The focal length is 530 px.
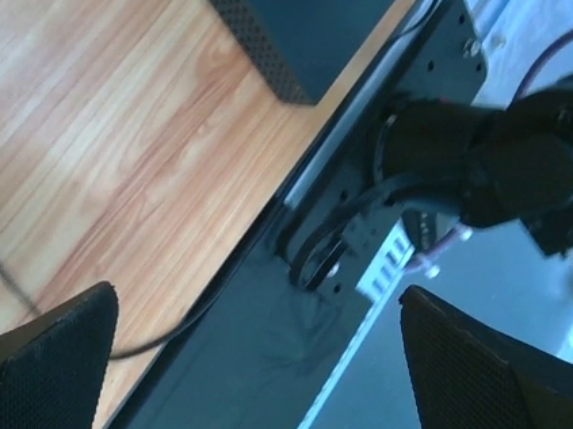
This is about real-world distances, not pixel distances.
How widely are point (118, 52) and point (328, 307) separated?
0.19 metres

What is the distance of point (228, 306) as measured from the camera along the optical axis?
272mm

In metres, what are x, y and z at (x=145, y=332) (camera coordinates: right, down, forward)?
(-0.066, 0.055, 0.244)

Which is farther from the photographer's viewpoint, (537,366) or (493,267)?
(493,267)

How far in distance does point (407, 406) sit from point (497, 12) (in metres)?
0.30

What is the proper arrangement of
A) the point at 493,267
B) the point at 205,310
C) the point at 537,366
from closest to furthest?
the point at 537,366 < the point at 205,310 < the point at 493,267

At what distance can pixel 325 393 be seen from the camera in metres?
0.34

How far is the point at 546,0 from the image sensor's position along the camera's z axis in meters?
0.41

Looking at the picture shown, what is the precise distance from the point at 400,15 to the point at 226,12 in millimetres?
131

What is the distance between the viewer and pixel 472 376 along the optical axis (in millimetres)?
102

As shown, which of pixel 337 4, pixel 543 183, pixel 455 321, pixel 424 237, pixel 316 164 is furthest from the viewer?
pixel 424 237

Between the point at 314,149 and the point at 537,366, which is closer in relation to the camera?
the point at 537,366

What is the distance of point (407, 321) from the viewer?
0.479 feet

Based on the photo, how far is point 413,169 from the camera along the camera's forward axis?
28.4 centimetres

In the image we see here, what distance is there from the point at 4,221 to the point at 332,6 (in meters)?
0.17

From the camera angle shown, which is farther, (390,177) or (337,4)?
(390,177)

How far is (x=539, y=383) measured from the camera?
82 mm

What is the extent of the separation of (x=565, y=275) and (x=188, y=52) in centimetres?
53.0

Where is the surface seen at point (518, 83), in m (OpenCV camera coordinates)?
(0.178, -0.101, 0.416)

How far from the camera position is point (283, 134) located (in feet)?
0.90

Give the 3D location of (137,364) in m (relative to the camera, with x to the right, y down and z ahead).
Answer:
(-0.070, 0.071, 0.244)

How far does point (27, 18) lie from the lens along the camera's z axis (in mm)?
179

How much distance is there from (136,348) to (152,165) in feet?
0.28
